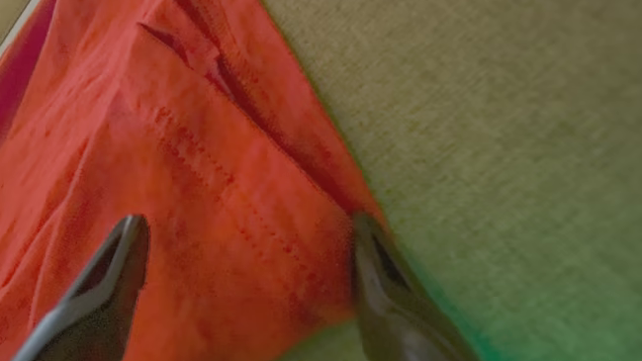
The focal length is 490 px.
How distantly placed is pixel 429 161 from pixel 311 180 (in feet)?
0.08

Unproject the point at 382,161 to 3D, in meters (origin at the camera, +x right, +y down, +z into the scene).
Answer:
(0.013, -0.004, 0.108)

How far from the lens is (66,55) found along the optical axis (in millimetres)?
191

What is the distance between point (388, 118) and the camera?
4.31 inches

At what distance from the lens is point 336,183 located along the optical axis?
11.0cm

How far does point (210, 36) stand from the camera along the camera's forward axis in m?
0.14

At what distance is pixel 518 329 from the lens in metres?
0.09

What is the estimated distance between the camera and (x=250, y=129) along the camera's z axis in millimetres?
117

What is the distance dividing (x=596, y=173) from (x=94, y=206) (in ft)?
0.38

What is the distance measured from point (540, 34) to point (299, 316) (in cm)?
7.2

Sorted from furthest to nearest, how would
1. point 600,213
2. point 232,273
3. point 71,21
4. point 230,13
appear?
point 71,21, point 230,13, point 232,273, point 600,213

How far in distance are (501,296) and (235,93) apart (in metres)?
0.08

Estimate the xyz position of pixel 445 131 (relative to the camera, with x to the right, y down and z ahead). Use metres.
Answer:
(0.024, -0.010, 0.102)

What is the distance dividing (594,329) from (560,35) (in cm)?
5.2

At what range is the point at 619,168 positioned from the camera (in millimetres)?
87

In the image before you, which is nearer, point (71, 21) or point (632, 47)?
point (632, 47)

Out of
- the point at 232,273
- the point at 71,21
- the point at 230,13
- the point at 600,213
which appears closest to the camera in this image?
the point at 600,213

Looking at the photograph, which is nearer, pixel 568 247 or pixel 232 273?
pixel 568 247

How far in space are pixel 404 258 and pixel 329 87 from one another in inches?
1.85

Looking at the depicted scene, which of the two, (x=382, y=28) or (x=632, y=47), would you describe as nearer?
(x=632, y=47)

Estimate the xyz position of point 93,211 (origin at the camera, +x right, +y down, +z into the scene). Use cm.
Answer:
(-6.3, 0.9, 12.8)

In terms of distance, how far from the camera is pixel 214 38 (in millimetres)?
142

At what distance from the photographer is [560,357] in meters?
0.08
